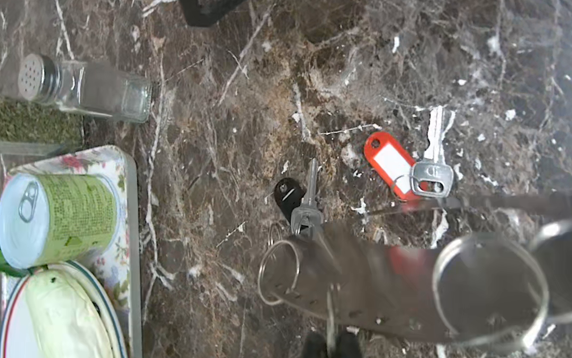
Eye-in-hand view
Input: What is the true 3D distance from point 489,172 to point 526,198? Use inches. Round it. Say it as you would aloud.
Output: one inch
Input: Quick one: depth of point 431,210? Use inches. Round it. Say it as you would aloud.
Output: eight inches
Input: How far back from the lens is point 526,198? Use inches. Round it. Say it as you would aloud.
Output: seven inches
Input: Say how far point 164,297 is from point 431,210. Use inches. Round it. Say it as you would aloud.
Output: ten inches
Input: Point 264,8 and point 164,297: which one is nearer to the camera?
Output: point 264,8
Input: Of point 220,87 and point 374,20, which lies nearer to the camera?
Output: point 374,20
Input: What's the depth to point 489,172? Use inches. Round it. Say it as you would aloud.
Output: eight inches
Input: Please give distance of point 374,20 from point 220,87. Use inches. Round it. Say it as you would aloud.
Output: five inches
